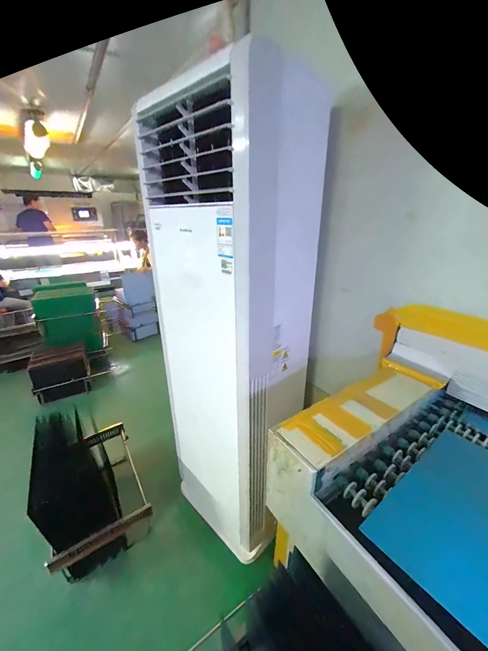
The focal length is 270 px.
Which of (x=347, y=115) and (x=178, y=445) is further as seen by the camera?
(x=178, y=445)

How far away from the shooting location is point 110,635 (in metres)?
1.18

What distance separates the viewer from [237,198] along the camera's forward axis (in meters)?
0.75

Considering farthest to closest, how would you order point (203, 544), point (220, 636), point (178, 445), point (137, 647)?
point (178, 445)
point (203, 544)
point (137, 647)
point (220, 636)

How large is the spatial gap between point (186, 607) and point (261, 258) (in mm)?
1537

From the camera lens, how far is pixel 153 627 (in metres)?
1.18

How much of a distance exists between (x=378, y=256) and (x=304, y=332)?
411mm

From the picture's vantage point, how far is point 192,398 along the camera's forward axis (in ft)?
5.31

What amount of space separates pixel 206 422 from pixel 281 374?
0.80m

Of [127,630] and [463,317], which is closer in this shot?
[463,317]

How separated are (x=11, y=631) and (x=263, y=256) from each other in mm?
2019

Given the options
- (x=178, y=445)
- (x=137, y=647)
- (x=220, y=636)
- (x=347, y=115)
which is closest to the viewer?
(x=220, y=636)

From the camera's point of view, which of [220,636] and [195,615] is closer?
[220,636]

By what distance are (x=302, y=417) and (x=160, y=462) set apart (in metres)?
1.40

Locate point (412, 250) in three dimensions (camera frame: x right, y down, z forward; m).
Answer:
(0.626, -0.276, 1.013)

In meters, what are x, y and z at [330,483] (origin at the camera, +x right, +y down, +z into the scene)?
(0.202, 0.369, 0.640)

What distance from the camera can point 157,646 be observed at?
1125 mm

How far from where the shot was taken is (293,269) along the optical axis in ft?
3.05

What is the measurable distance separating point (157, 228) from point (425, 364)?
108.7 centimetres

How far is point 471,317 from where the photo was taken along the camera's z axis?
0.86 meters

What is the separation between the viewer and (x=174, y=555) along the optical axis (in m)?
1.40

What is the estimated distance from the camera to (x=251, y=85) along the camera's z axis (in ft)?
2.09

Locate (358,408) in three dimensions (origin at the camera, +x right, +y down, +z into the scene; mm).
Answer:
(301, 218, 717)
